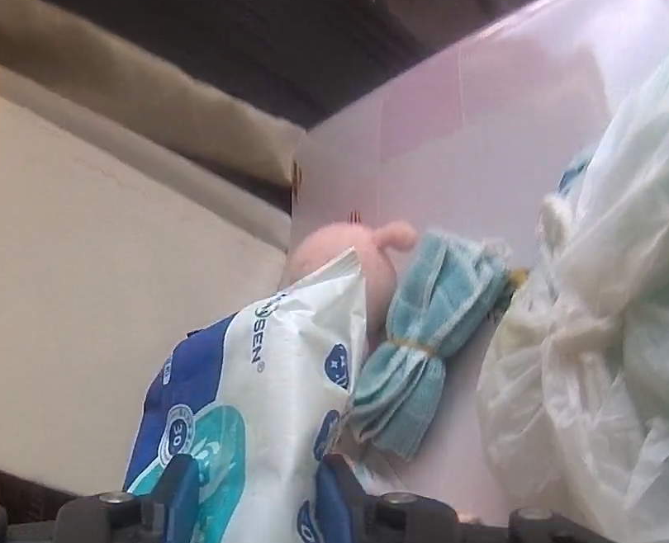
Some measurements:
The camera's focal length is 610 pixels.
How far is the spot at pixel [589, 488] from me, looking through this camera? I need it in millimetres. Answer in JSON. -> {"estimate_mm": 208}
Tell me the distance between the camera and the spot at pixel [442, 340]. I need it in millimetres. Answer in JSON. -> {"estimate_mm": 384}
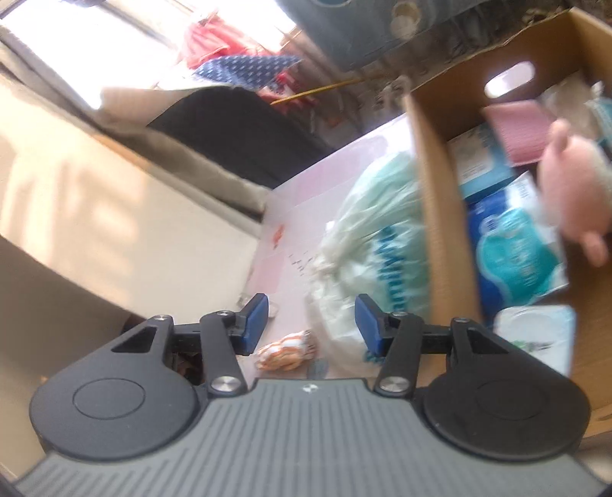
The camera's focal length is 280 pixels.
How far is the spot at pixel [308, 145] from me, looking through this camera? I need it in millimetres. Answer in JSON. -> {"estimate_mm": 1045}
Tell me the distance between the camera and the spot at pixel [74, 136]. I need it in millimetres. Answer in JSON. -> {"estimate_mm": 438}
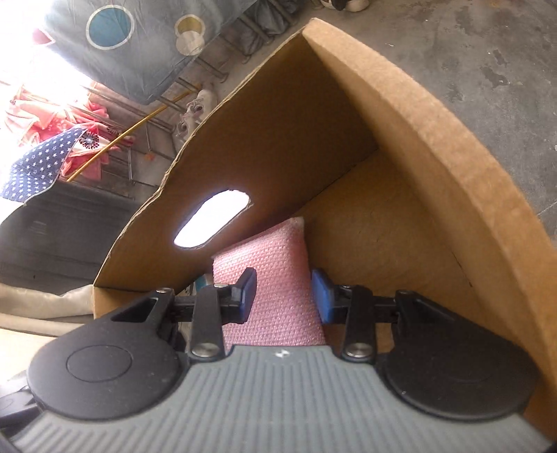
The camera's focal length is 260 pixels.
How far is the spot at pixel [141, 265] from me, looking through this camera? I need it in millimetres. Answer in JSON. -> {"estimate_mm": 194}
Tell me the distance between the camera and the spot at pixel [404, 253]. I need it in millimetres. Answer in JSON. -> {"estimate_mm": 143}
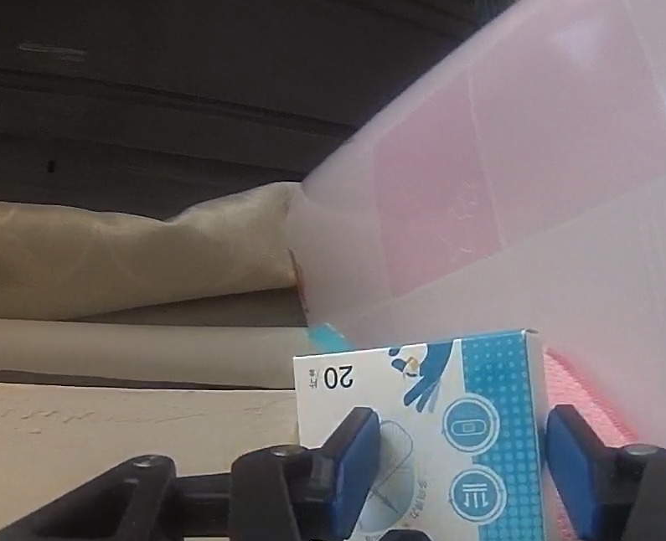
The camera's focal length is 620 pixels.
How far is the spot at pixel [211, 184] from me, looking through this camera? I need it in millimetres. Answer in JSON. -> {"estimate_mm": 502}
Tell me the distance between the camera and the spot at pixel [492, 149]. I need it in millimetres. Answer in JSON. -> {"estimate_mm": 287}
